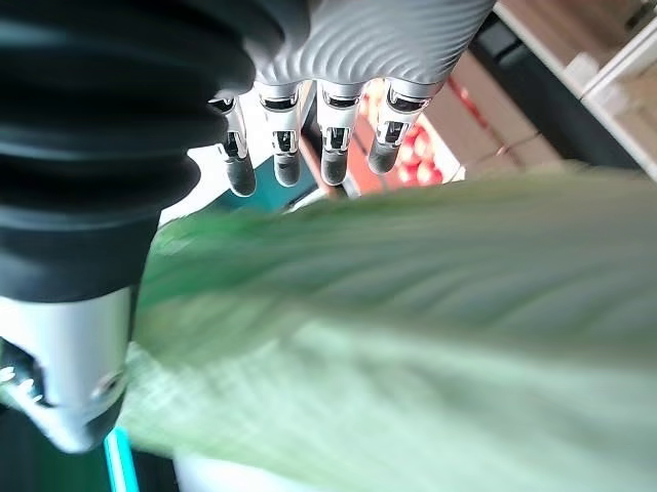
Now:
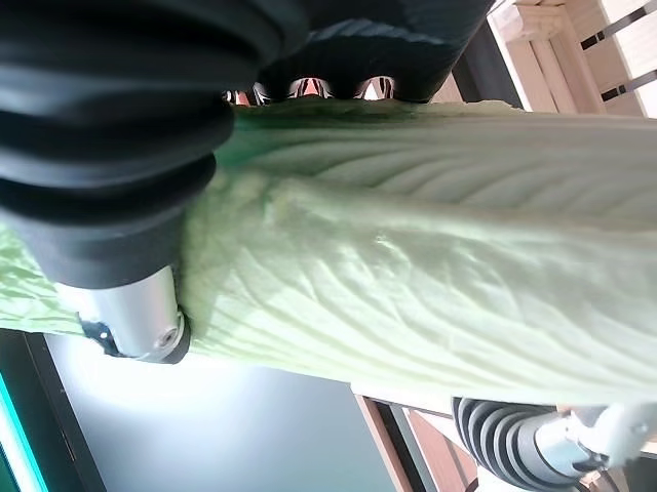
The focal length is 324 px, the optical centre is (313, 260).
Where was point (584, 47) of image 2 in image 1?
out of view
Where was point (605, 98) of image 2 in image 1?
out of view
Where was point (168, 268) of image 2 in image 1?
on the gripper
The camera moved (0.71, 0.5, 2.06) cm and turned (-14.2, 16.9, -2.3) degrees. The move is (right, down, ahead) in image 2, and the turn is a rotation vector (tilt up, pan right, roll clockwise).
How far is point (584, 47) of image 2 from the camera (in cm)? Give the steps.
Same point in image 1: out of view, so can't triangulate
Estimated depth: about 46.5 cm
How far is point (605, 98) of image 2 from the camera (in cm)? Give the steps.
Same point in image 1: out of view, so can't triangulate
Estimated depth: about 47.1 cm
